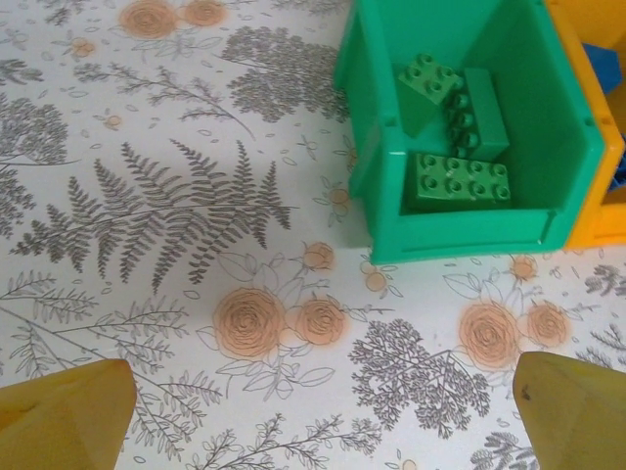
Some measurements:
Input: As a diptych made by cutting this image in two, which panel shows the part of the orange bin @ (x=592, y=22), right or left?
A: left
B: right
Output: B
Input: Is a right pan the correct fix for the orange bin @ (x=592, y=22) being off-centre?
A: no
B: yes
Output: B
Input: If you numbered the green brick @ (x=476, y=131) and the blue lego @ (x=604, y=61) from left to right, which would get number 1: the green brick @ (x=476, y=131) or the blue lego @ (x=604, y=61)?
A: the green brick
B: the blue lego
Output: A
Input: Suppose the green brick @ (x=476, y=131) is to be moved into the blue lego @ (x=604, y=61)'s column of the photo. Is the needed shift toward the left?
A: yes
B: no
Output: B
